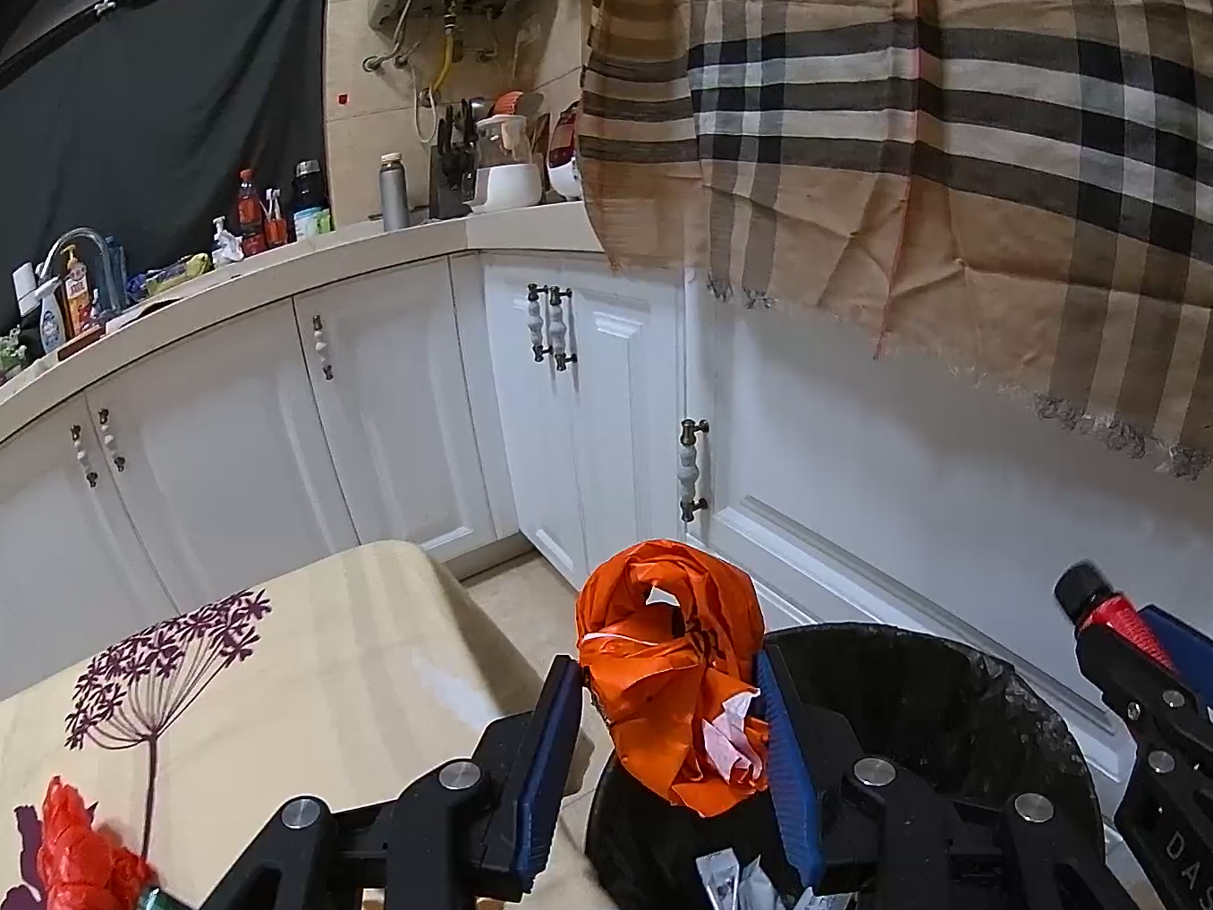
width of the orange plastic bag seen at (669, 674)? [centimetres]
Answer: I'd estimate 3.4 cm.
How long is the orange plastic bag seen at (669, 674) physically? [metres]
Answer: I'd put the orange plastic bag seen at (669, 674) at 0.057 m.
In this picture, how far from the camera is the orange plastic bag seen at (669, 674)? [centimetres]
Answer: Estimated at 10.8 cm.
